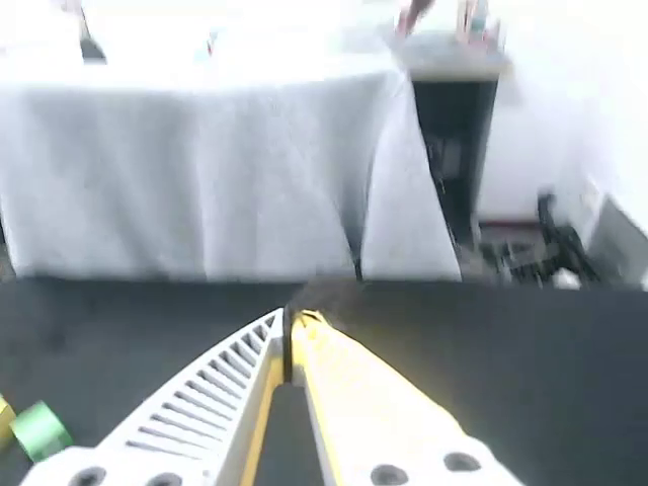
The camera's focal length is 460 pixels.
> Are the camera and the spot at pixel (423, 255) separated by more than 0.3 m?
Yes.
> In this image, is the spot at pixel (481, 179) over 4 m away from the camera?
No.
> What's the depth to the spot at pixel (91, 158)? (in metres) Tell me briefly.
Looking through the camera, the spot at pixel (91, 158) is about 0.499 m away.
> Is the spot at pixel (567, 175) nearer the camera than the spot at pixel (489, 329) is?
No.
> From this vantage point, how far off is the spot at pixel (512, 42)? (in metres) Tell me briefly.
Along the camera's viewing axis, the spot at pixel (512, 42) is 1.305 m out.
